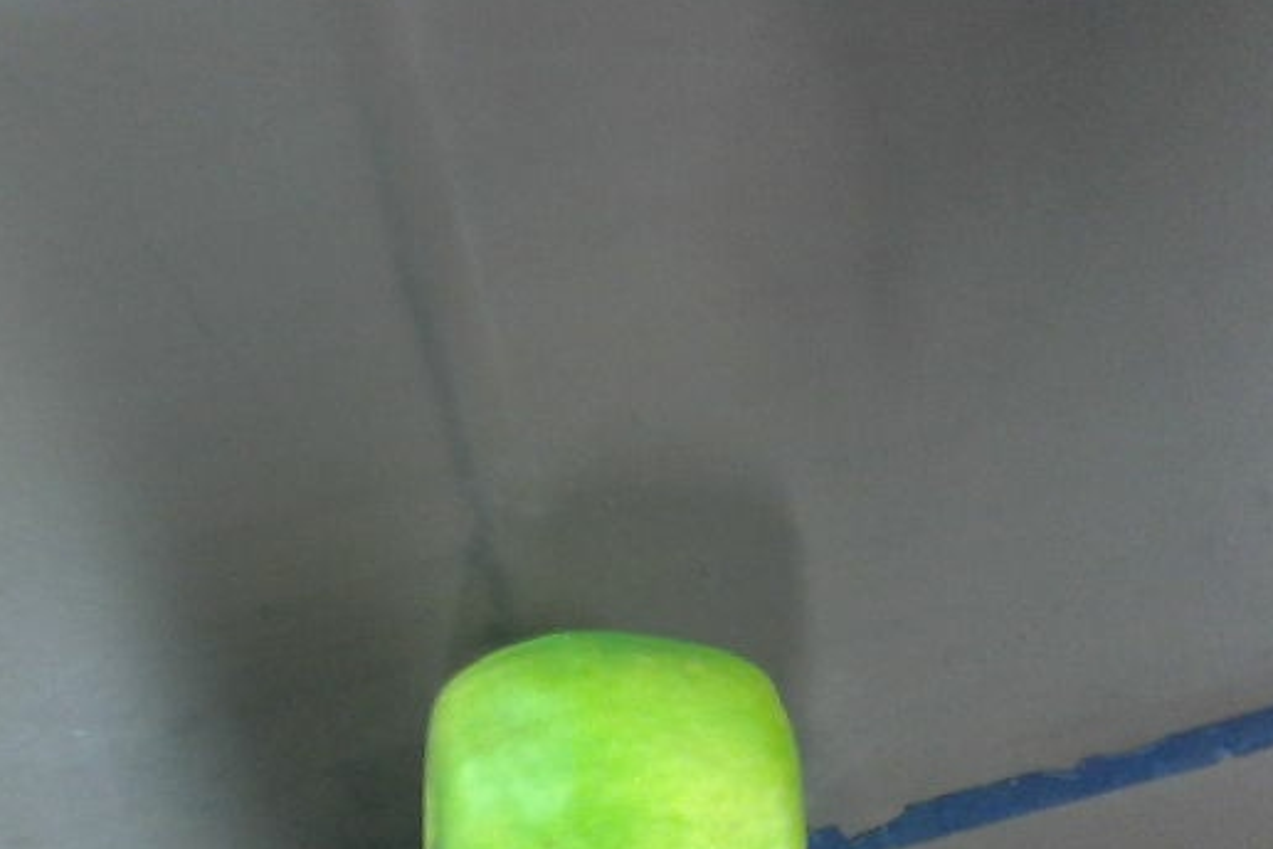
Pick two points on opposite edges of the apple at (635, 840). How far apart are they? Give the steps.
Physical span: about 6.9 cm
Edges: (425, 840), (805, 840)
Span in the image = 805 - 425 = 380 px
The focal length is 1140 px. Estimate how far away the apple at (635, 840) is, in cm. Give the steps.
Depth = focal length * physical span / span in the image = 1140 * 6.9 / 380 = 20.7 cm
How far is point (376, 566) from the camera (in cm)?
25.1
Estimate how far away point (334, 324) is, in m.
0.241
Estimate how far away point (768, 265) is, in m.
0.243
